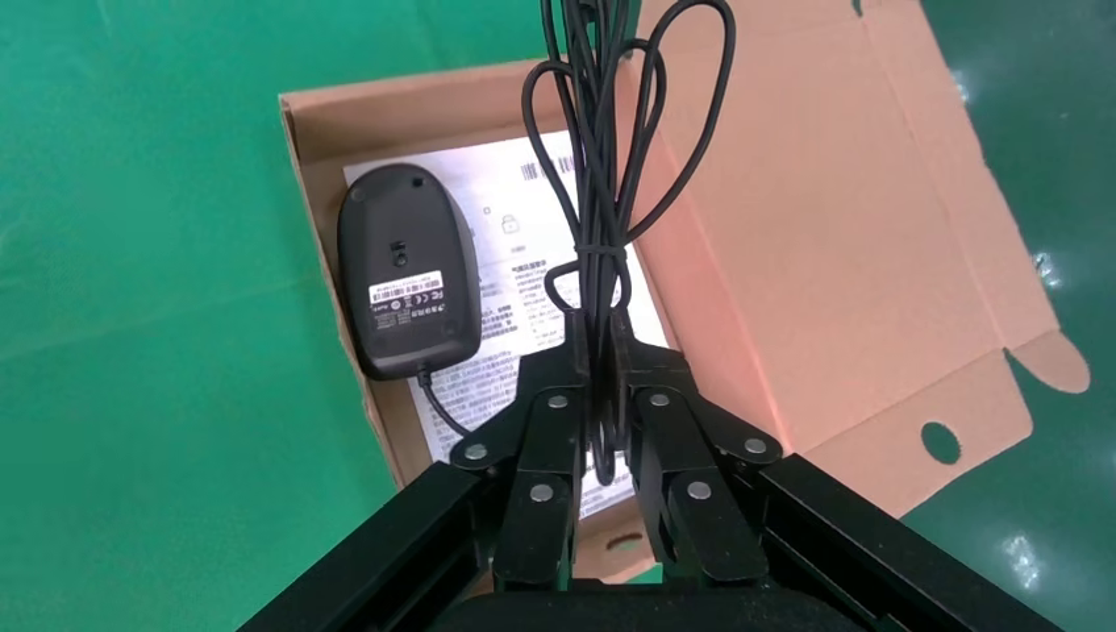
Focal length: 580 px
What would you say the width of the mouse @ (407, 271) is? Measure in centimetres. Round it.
Roughly 6 cm
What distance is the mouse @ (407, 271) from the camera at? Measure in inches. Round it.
Roughly 10 in
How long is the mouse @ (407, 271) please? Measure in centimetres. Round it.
Roughly 10 cm
